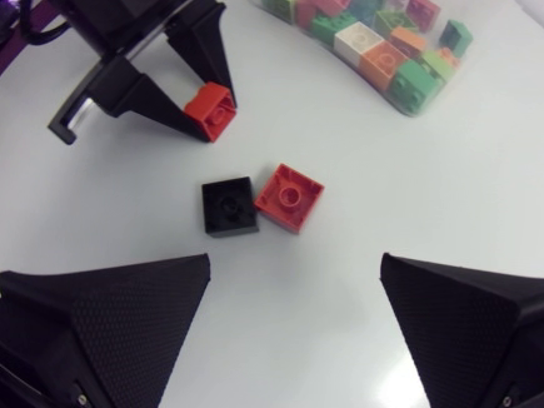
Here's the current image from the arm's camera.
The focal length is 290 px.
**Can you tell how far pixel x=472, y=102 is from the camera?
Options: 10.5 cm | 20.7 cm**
20.7 cm

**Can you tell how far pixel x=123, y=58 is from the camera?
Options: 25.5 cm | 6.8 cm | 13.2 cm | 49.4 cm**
13.2 cm

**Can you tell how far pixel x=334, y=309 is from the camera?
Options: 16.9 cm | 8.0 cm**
16.9 cm

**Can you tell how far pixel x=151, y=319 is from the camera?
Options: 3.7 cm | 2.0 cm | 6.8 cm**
6.8 cm

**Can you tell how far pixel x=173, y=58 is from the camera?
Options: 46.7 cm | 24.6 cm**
24.6 cm

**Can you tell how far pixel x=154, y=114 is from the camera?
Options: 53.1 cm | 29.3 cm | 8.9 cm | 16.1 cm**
16.1 cm

